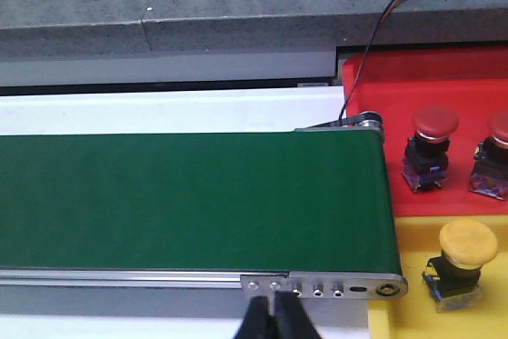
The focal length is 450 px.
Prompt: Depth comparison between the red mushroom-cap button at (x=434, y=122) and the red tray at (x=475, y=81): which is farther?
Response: The red tray

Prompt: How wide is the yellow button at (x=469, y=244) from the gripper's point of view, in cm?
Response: Approximately 3.6 centimetres

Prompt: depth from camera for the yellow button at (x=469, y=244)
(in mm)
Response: Approximately 301 millimetres

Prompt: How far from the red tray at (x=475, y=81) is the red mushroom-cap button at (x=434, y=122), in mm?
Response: Approximately 205 millimetres

